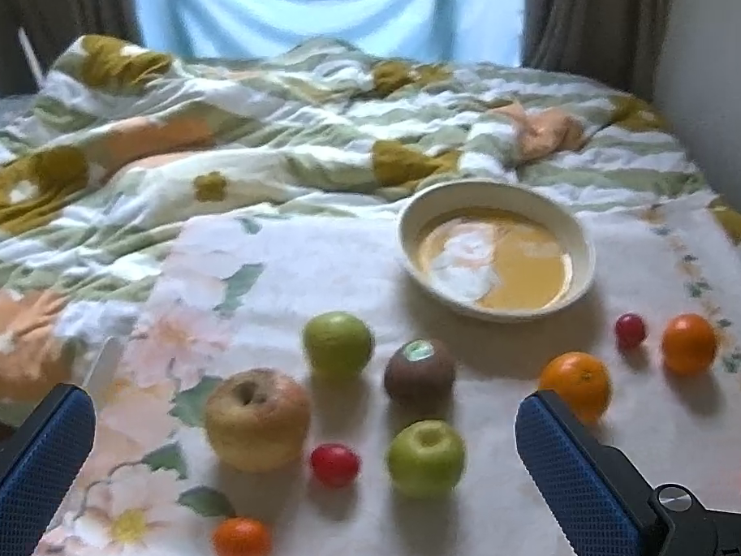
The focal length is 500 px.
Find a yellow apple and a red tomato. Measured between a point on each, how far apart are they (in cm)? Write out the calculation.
Yellow apple: at (259, 420), depth ≈ 29.4 cm
Red tomato: at (333, 463), depth ≈ 30.5 cm
Gap in the image plane ≈ 5.9 cm
Depth gap = 30.5 − 29.4 = 1.1 cm
Total distance = √(gap in the image plane² + depth gap²) = √(5.9² + 1.1²) = 6.0 cm
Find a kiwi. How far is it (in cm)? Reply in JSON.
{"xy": [419, 371], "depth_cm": 33.6}
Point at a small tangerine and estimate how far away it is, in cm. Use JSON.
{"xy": [241, 541], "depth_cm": 26.0}
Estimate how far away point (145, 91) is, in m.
1.07
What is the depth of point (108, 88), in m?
1.10
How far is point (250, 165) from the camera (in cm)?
91.5
